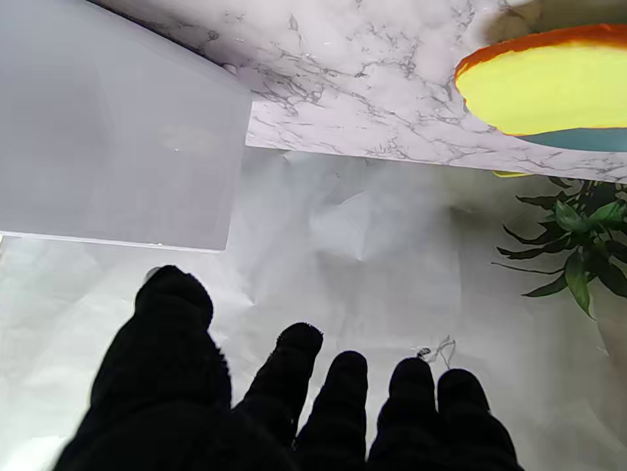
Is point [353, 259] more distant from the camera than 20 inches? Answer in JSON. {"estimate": true}
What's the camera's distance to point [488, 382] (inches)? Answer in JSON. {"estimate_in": 28.1}
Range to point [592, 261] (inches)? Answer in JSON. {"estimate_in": 28.2}
